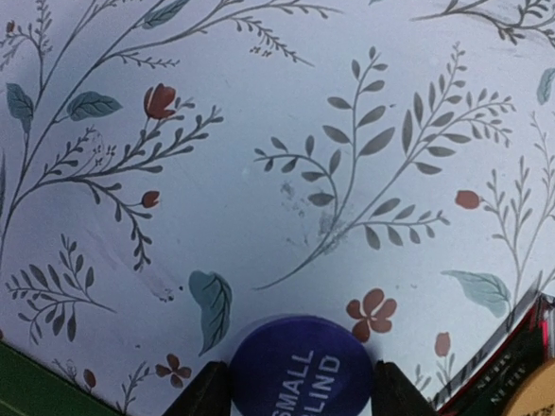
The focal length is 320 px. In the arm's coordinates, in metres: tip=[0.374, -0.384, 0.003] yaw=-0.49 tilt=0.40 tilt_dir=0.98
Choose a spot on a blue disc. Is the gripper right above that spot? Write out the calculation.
Blue disc: pixel (303, 393)
Where the gripper would land: (301, 377)
Offset right in the picture ≈ 0.000 m
Offset up in the picture ≈ -0.004 m
Picture right, in the arm's axes = (cos(yaw), sin(yaw)) = (cos(-0.49), sin(-0.49)) = (0.882, -0.471)
Picture up, in the arm's axes = (-sin(yaw), cos(yaw)) = (0.471, 0.882)
Move = offset right × picture right + offset up × picture up = 0.000 × (0.882, -0.471) + (-0.004) × (0.471, 0.882) = (-0.002, -0.004) m
New position = tip + move = (0.374, -0.384) + (-0.002, -0.004) = (0.372, -0.388) m
Distance to move = √((-0.002)² + (-0.004)²) = 0.004 m
Lined up (within 0.02 m)? 0.004 < 0.02, so yes
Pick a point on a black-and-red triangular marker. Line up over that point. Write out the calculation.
Black-and-red triangular marker: pixel (491, 374)
Where the gripper would land: (301, 377)
Offset right in the picture ≈ 0.070 m
Offset up in the picture ≈ -0.008 m
Picture right, in the arm's axes = (cos(yaw), sin(yaw)) = (cos(-0.49), sin(-0.49)) = (0.882, -0.471)
Picture up, in the arm's axes = (-sin(yaw), cos(yaw)) = (0.471, 0.882)
Move = offset right × picture right + offset up × picture up = 0.070 × (0.882, -0.471) + (-0.008) × (0.471, 0.882) = (0.058, -0.040) m
New position = tip + move = (0.374, -0.384) + (0.058, -0.040) = (0.432, -0.424) m
Distance to move = √(0.058² + (-0.040)²) = 0.070 m
Lined up to begin with (within 0.02 m)? 0.070 ≥ 0.02, so no
